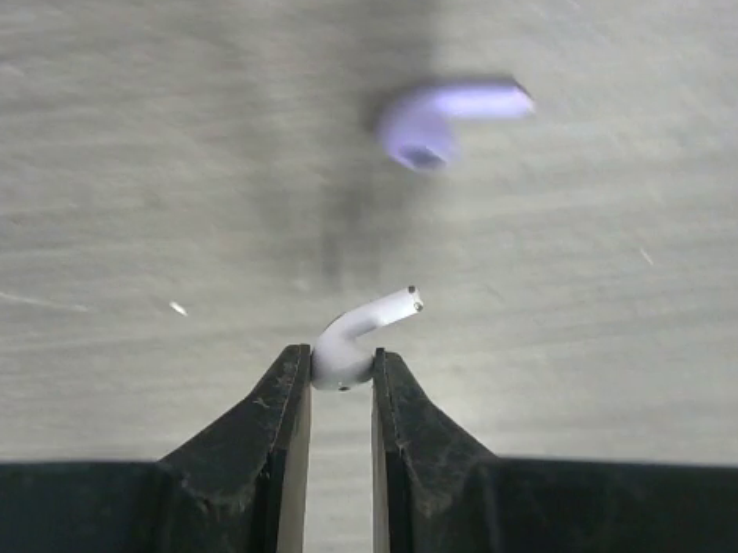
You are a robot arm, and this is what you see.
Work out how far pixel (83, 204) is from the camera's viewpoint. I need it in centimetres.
Around 15.3 cm.
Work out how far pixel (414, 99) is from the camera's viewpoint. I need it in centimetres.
Around 13.7 cm.
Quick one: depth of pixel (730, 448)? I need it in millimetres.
Around 210 mm.
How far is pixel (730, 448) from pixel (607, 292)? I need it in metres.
Around 0.087 m.
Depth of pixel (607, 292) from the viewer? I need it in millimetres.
Around 171 mm.
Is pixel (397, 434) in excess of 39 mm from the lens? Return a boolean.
True
